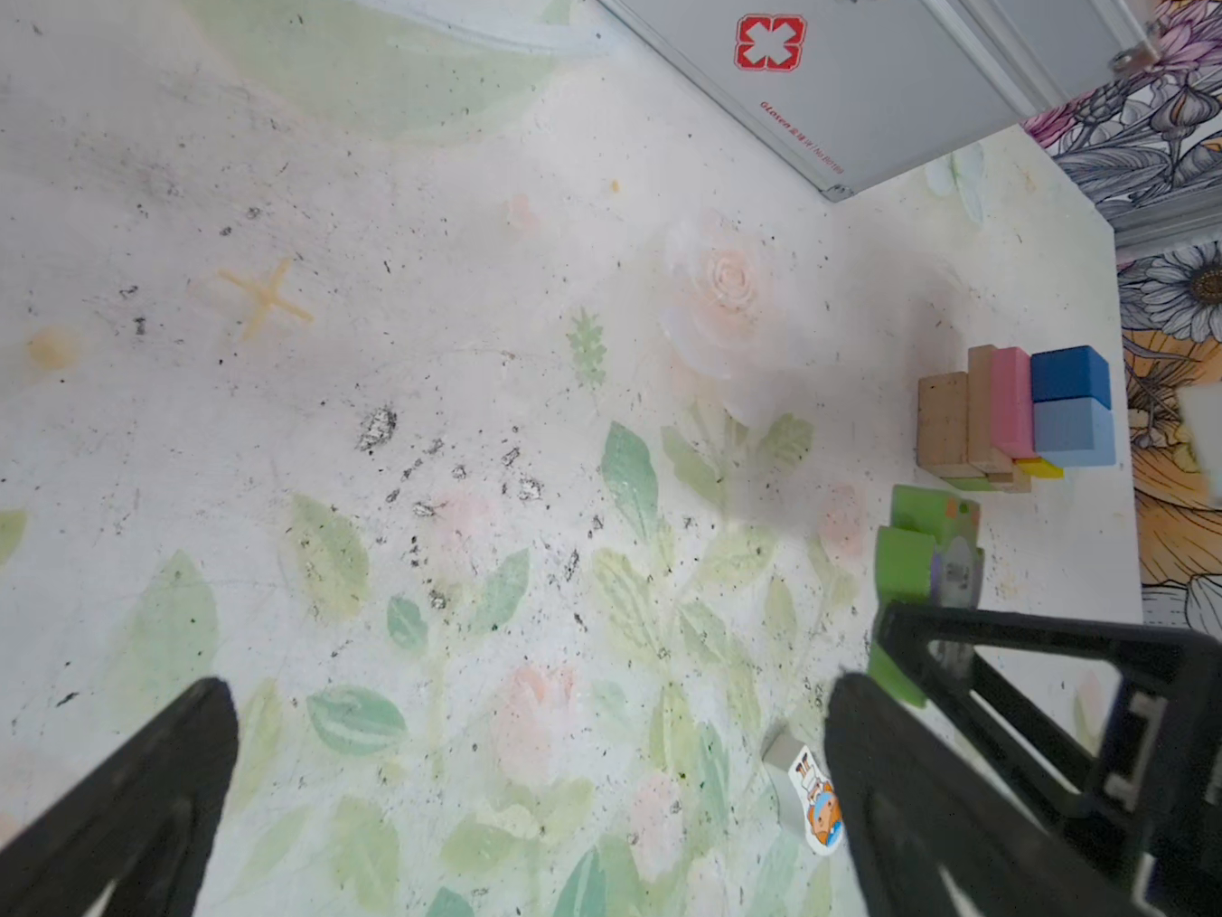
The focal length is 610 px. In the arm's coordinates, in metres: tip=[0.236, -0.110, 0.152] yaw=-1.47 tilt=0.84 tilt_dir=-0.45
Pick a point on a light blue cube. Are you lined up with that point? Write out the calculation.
Light blue cube: at (1072, 423)
Spot straight below the gripper: (324, 608)
Offset right in the image ≈ 0.405 m
Offset up in the image ≈ 0.076 m
Image right, in the arm's axes = (cos(yaw), sin(yaw)) = (cos(-1.47), sin(-1.47)) = (0.101, -0.995)
Image up, in the arm's axes = (-sin(yaw), cos(yaw)) = (0.995, 0.101)
Move = offset right × image right + offset up × image up = 0.405 × (0.101, -0.995) + 0.076 × (0.995, 0.101) = (0.117, -0.395) m
New position = tip + move = (0.236, -0.110) + (0.117, -0.395) = (0.353, -0.505) m
Length of the move = √(0.117² + (-0.395)²) = 0.412 m
Lined up (within 0.02 m)? 0.412 ≥ 0.02, so no
